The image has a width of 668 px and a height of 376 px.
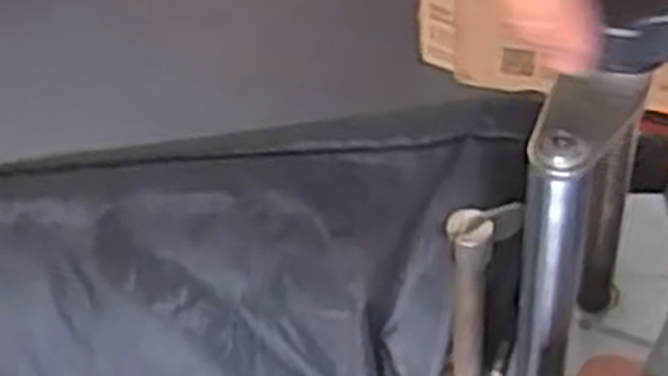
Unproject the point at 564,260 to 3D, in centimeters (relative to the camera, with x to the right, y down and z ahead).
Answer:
(7.5, 2.4, 36.8)

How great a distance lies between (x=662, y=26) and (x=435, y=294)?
8.50 inches

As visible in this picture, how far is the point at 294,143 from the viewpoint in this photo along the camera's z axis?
18.20 inches

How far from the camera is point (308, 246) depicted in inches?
18.72

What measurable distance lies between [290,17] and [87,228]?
152.4 centimetres

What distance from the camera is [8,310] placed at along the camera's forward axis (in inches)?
19.80

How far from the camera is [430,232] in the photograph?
1.596 ft

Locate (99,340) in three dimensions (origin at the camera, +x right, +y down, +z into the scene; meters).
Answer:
(-0.108, 0.070, 0.517)

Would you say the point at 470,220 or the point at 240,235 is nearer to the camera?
the point at 470,220

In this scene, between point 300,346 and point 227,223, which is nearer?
point 227,223

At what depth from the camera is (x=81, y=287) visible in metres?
0.491

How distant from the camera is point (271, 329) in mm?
531

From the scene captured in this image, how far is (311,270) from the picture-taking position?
48.5 cm

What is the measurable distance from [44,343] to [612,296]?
25.7cm

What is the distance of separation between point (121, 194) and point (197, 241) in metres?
0.040

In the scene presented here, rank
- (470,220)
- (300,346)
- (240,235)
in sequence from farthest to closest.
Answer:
1. (300,346)
2. (240,235)
3. (470,220)

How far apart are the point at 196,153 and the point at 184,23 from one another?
1.588 metres

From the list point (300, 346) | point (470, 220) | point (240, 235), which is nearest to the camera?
point (470, 220)

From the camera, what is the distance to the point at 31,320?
1.669 feet

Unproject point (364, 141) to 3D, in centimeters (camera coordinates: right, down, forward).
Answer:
(1.2, -1.9, 46.4)

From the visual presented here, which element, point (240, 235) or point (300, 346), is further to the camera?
point (300, 346)

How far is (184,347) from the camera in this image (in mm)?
520

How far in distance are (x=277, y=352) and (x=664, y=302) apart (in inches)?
7.35
